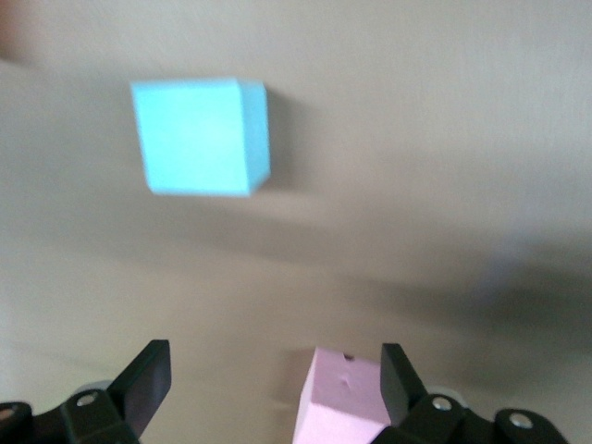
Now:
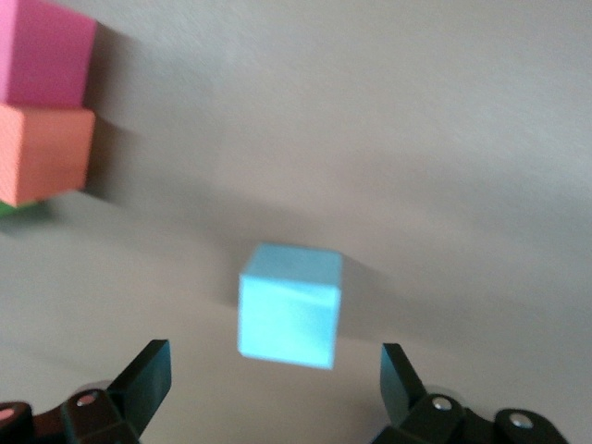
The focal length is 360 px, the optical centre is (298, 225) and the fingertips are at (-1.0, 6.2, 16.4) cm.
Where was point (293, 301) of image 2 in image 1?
[193, 101]
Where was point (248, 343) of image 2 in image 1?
[157, 176]
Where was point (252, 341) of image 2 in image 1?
[161, 173]
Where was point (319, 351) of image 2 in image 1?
[235, 174]
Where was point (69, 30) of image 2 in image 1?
out of view
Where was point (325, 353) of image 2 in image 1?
[242, 176]
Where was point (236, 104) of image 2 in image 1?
out of view
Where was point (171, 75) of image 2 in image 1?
out of view
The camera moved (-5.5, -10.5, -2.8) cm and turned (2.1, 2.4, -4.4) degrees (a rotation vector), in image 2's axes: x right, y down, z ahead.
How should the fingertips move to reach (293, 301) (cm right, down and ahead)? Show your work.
Same point in image 1: (193, 101)
Lens distortion: small
Corrected for the turn = (193, 101) rotated by (-2.1, -2.4, 4.4) degrees = (187, 106)
Shift in y = 106 - 301 = -195 px
Pixels from centre = 106 - 225 = -119 px
Depth = (focal length · move down - pixels from centre · move ahead) / shift = (360 · (-10.5) - (-119) · (-2.8)) / (-195) = (-3780 - 333.2) / (-195) = -4113.2 / (-195) = 21.1 cm
Right of the camera = (x - centre x) · depth / focal length = (293 - 298) · 21.1 / 360 = -0.3 cm
Down from the camera = (y - centre y) · depth / focal length = (301 - 225) · 21.1 / 360 = 4.5 cm
Offset = (right, down, depth) - fingertips = (-0.3, 4.5, 21.1) - (-1.0, 6.2, 16.4) = (0.7, -1.7, 4.7) cm
Between the fingers? no
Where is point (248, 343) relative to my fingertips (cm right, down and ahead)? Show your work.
Same point in image 1: (157, 176)
Lens distortion: small
Corrected for the turn = (157, 176) rotated by (-2.1, -2.4, 4.4) degrees = (144, 177)
Shift in y = 177 - 343 = -166 px
Pixels from centre = 177 - 225 = -48 px
Depth = (focal length · move down - pixels from centre · move ahead) / shift = (360 · (-10.5) - (-48) · (-2.8)) / (-166) = (-3780 - 134.4) / (-166) = -3914.4 / (-166) = 23.6 cm
Right of the camera = (x - centre x) · depth / focal length = (248 - 298) · 23.6 / 360 = -3.3 cm
Down from the camera = (y - centre y) · depth / focal length = (343 - 225) · 23.6 / 360 = 7.7 cm
Offset = (right, down, depth) - fingertips = (-3.3, 7.7, 23.6) - (-1.0, 6.2, 16.4) = (-2.3, 1.5, 7.2) cm
Between the fingers? no
